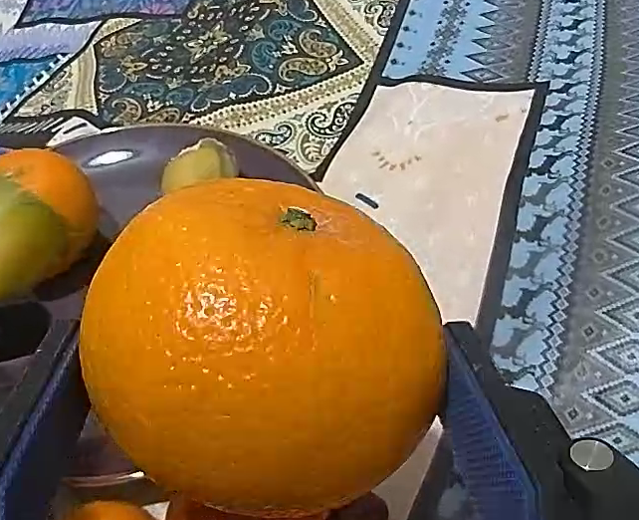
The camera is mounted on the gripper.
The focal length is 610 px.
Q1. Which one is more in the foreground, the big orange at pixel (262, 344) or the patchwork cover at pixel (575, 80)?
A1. big orange

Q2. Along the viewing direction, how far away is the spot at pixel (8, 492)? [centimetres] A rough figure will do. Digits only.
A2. 7

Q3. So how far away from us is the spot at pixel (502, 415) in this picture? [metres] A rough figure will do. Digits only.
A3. 0.09

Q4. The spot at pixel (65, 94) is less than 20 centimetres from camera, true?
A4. No.

